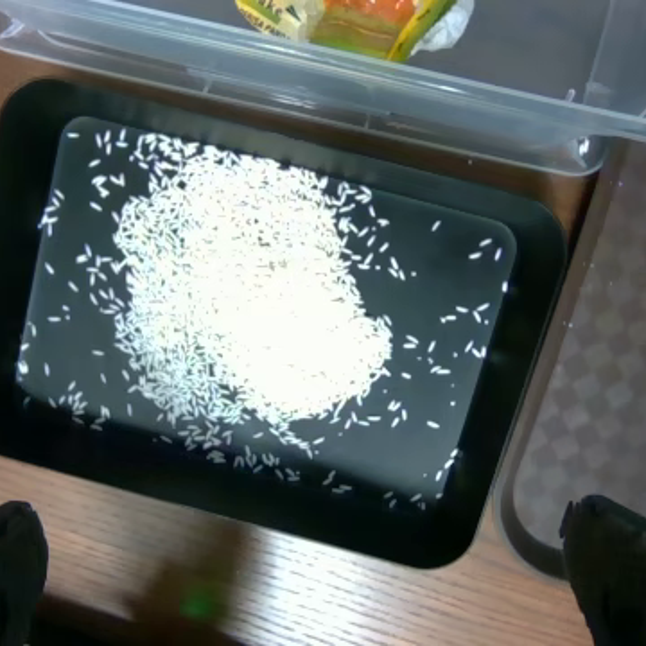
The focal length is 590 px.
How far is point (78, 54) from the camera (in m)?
0.302
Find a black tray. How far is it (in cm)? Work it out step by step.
Pixel: (420, 537)
Opposite edges: (201, 508), (294, 141)
Size in the image = sqrt((294 - 201)**2 + (508 - 141)**2) = 379 px
Actual size ~ 19.9 cm
Distance = focal length * actual size / size in the image = 590 * 19.9 / 379 = 31.0 cm
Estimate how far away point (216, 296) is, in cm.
31.4
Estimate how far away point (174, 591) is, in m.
0.341
